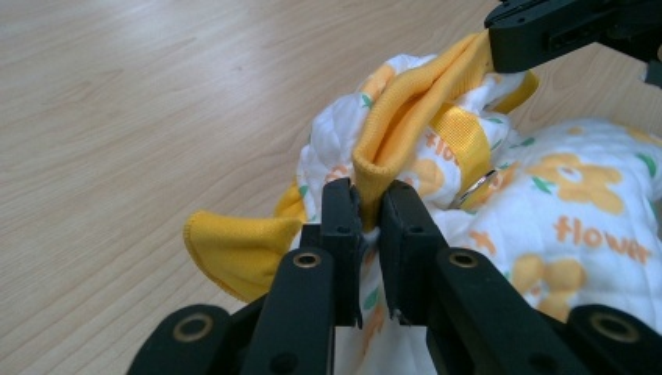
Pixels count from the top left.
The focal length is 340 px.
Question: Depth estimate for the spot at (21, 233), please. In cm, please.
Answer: 19.2

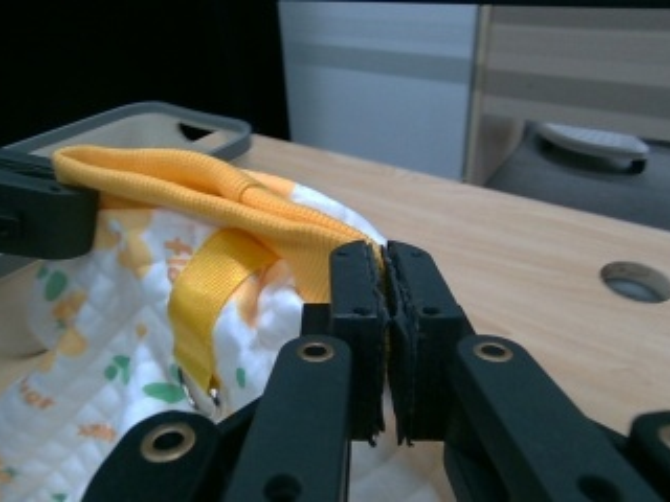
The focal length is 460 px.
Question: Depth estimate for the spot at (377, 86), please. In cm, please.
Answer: 143.4

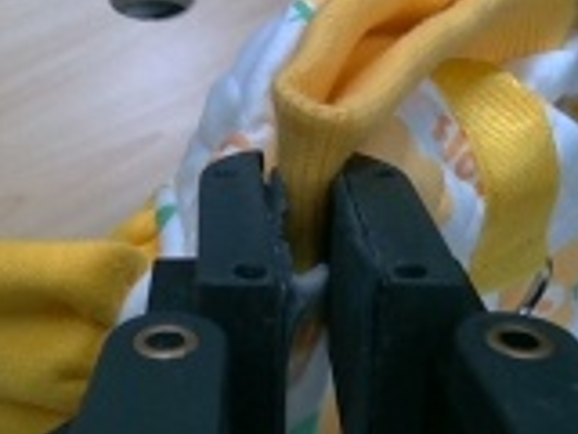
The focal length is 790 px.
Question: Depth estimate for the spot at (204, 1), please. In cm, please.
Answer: 44.3

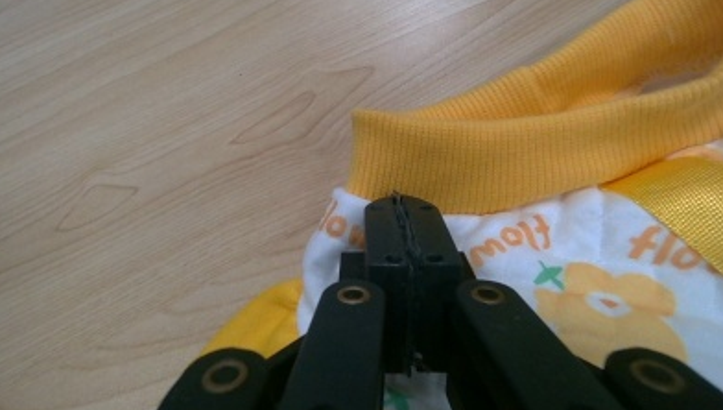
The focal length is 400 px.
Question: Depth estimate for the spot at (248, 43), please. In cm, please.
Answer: 17.5

